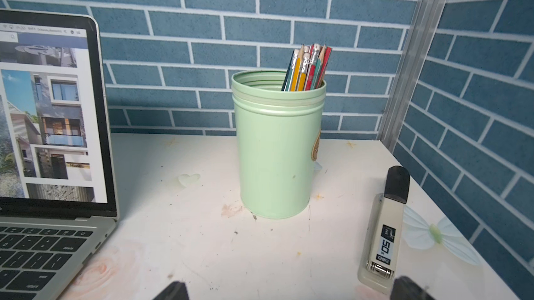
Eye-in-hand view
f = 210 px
Out of the laptop @ (48, 209) and the mint pencil cup @ (277, 117), which is closer to the end effector?
Answer: The mint pencil cup.
